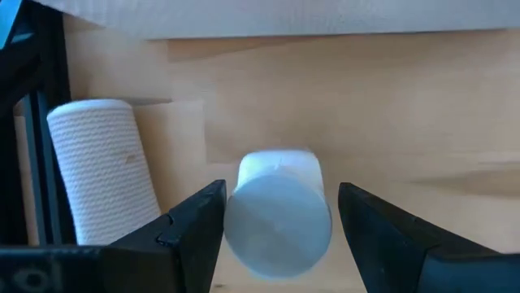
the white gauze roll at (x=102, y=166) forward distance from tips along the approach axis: 4.3 centimeters
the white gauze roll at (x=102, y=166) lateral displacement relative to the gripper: left by 10.3 centimeters
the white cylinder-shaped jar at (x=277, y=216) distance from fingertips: 1.8 centimeters
